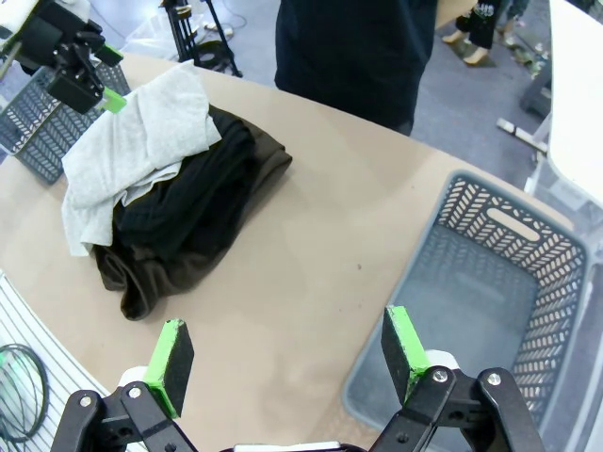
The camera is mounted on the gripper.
Looking through the camera, the point at column 64, row 361 is about 427 mm away.
From the lens, the point at column 383, row 113 is about 682 mm away.
Relative to the camera, the point at column 184, row 40 sits at a depth of 1465 mm.
The photo places the point at column 134, row 275 at a depth of 412 mm.
Measured point to point, the point at column 184, row 40 and the point at column 109, row 240 are 1499 mm apart.
